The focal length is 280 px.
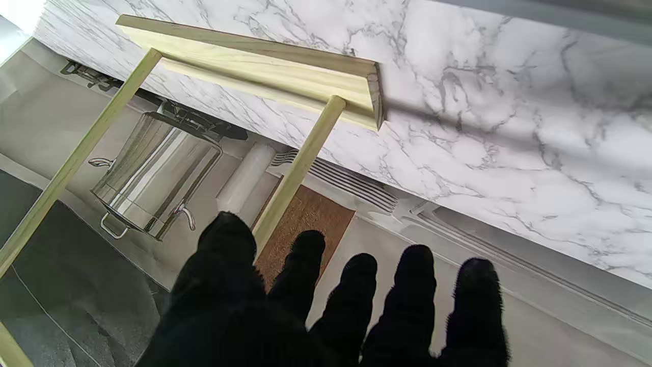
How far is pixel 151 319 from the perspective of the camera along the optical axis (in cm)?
49.8

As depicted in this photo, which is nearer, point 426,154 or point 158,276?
point 426,154

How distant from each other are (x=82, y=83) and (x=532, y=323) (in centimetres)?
110.6

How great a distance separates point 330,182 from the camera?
509 millimetres

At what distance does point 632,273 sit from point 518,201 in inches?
7.18

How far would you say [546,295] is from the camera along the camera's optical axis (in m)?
0.417

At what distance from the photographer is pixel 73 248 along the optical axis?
592mm

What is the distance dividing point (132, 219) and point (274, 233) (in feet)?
1.045

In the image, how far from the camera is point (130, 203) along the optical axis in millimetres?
605

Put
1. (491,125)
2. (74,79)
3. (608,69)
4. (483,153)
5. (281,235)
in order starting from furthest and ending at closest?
(74,79), (281,235), (483,153), (491,125), (608,69)

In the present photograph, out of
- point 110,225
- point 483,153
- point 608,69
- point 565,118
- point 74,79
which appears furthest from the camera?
point 74,79

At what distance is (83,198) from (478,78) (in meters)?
0.812

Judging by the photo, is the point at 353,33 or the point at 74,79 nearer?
the point at 353,33

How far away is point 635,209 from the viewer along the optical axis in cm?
21.4

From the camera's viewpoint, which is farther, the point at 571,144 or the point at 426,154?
the point at 426,154

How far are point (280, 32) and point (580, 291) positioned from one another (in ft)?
1.750

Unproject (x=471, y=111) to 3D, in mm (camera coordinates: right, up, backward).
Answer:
(111, 61, -203)

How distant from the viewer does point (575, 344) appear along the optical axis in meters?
0.398

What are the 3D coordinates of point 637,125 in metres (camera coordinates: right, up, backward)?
(0.174, 0.038, -0.148)

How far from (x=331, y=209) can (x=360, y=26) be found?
0.351 metres

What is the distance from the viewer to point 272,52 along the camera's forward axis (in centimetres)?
23.5

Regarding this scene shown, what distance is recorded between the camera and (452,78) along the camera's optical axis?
18.3cm

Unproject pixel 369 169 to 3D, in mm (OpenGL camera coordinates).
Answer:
(77, 39, -432)
